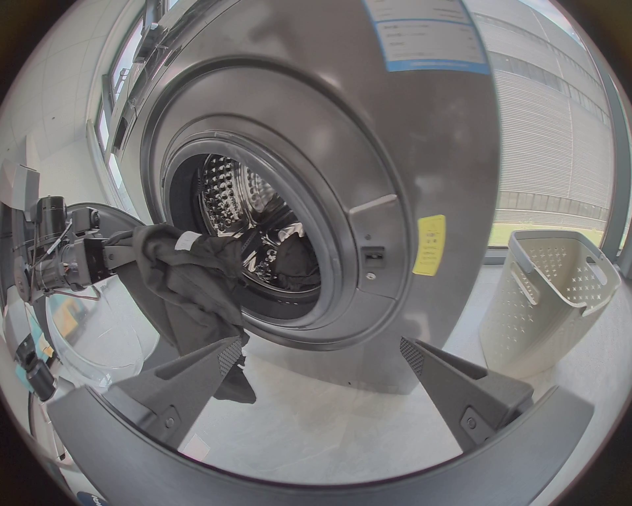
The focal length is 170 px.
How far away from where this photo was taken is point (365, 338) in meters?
0.22

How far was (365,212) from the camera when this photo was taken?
0.13 m

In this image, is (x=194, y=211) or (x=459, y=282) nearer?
(x=459, y=282)

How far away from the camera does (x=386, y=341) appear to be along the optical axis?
208mm

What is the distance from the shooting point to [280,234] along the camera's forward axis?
0.58 m

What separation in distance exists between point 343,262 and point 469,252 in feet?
0.37

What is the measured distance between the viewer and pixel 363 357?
0.847ft

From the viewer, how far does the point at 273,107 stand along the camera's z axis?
102mm

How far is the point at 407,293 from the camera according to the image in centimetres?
15.1

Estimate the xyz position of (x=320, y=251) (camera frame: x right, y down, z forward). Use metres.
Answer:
(0.003, -0.001, 0.166)

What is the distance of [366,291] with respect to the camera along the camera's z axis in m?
0.18

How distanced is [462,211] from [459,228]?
1.3cm

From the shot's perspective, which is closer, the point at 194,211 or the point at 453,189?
the point at 453,189

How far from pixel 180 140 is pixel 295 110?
0.509ft

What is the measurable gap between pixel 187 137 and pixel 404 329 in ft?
1.10

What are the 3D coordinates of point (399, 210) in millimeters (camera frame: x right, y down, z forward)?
(60, -30, 114)

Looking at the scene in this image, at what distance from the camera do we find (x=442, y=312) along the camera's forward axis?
14.7 centimetres

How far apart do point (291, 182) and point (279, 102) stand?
0.208 ft

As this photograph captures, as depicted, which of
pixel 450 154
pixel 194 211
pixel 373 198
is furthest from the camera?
pixel 194 211

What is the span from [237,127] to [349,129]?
9.8 cm

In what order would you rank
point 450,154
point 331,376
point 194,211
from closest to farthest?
point 450,154 → point 194,211 → point 331,376

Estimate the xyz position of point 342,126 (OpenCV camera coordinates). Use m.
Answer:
(0.017, -0.082, 0.096)

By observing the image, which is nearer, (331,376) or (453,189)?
(453,189)
